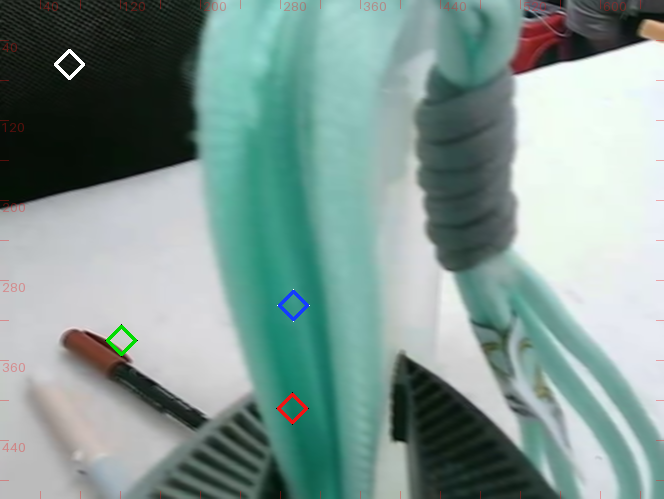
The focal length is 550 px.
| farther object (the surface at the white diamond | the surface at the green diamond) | the surface at the white diamond |
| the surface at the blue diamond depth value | 9.9 centimeters |
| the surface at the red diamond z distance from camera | 10.2 centimeters |
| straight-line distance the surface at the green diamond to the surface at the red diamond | 26.3 centimeters |
